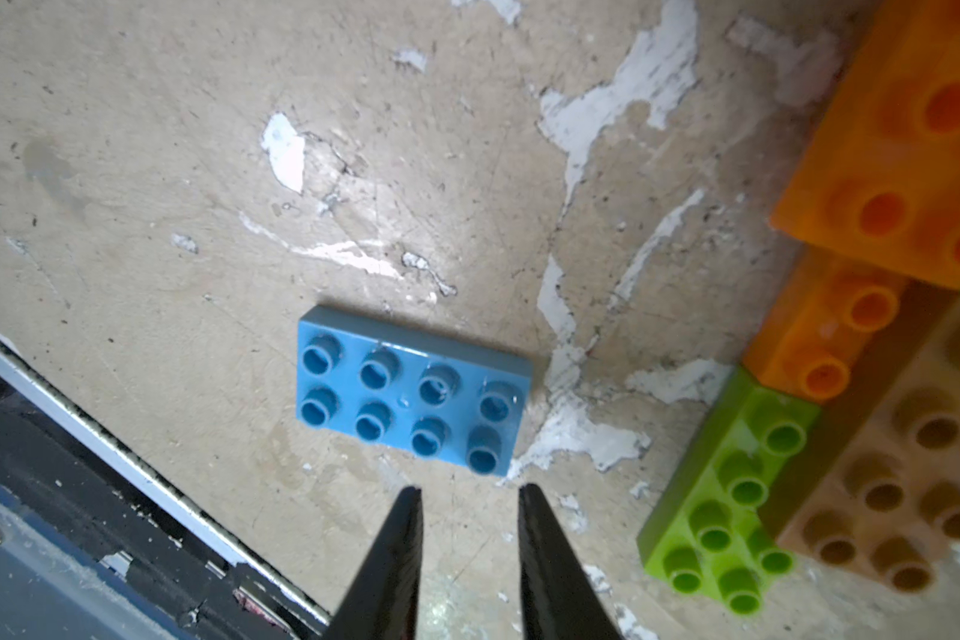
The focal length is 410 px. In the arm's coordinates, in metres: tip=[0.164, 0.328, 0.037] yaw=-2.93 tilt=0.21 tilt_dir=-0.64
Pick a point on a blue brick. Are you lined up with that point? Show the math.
Blue brick: pixel (415, 391)
Spot straight below the gripper: (476, 462)
Gap right in the image ≈ -0.017 m
Gap up in the image ≈ 0.017 m
Image right, in the arm's axes = (cos(yaw), sin(yaw)) = (cos(-2.93), sin(-2.93)) = (-0.978, -0.210)
Image up, in the arm's axes = (-sin(yaw), cos(yaw)) = (0.210, -0.978)
Move = gap right · image right + gap up · image up = -0.017 · (-0.978, -0.210) + 0.017 · (0.210, -0.978) = (0.020, -0.013) m
Goal = tip + move = (0.164, 0.328) + (0.020, -0.013) = (0.184, 0.315) m
Distance to move = √(0.020² + (-0.013)²) = 0.024 m
Lined up (within 0.02 m)? 0.024 ≥ 0.02, so no
